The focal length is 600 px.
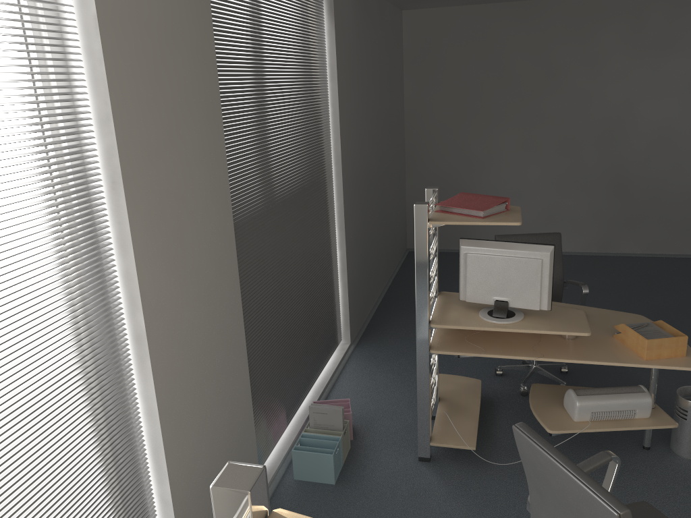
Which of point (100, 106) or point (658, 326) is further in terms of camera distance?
point (658, 326)

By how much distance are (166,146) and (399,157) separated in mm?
5188

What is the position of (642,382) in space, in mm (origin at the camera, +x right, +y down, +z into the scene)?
(2159, 897, 4357)

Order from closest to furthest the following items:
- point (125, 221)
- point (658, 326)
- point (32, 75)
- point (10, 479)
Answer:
point (10, 479) → point (32, 75) → point (125, 221) → point (658, 326)

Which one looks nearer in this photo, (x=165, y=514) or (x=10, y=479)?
(x=10, y=479)

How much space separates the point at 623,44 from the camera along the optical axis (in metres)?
6.69

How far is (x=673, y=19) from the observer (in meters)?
6.50

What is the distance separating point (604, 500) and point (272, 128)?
2.58 m

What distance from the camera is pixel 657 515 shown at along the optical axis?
2.30m

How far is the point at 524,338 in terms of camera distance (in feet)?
11.3

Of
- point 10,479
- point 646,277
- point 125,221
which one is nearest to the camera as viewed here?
point 10,479

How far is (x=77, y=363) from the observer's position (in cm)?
193

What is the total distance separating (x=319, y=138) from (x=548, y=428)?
247 cm

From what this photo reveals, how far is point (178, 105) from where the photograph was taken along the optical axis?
92.3 inches

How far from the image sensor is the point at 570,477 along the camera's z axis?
1.79m

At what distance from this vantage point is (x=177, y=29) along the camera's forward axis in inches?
91.6

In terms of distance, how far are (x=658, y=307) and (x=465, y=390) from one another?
2.74m

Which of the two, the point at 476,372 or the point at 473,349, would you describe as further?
the point at 476,372

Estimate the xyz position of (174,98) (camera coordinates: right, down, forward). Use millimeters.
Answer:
(-662, -620, 2315)

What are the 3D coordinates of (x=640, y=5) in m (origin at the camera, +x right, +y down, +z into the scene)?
(3.22, -2.77, 6.54)

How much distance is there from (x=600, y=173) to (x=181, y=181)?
606 centimetres

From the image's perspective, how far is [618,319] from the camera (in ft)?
12.0

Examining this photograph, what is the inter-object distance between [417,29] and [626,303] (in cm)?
394
